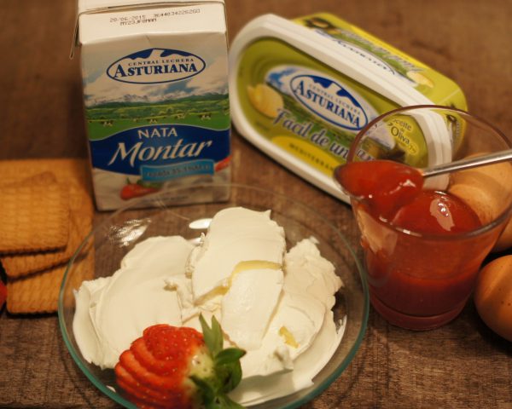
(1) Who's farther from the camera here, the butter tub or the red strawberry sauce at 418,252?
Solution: The butter tub, I'd say.
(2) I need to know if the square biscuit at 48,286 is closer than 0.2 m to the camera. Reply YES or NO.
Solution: NO.
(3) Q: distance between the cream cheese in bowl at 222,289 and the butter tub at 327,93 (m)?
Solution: Best guess: 0.110 m.
